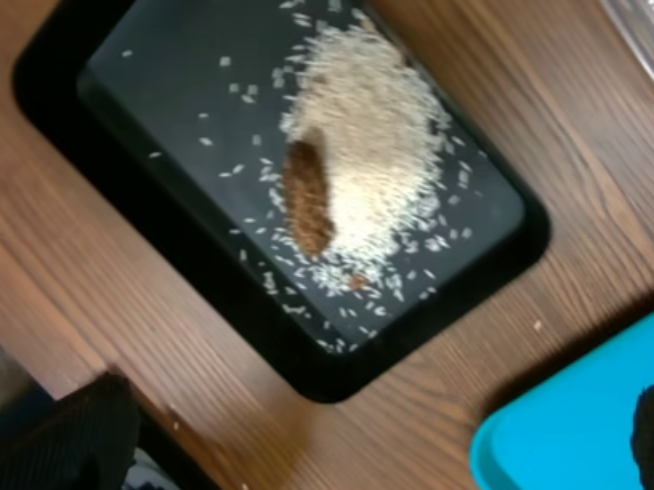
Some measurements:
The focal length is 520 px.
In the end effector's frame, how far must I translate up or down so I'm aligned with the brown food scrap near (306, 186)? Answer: Down 4.0 centimetres
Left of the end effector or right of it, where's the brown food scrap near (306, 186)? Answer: Left
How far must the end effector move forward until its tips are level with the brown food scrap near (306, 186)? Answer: About 20.4 centimetres
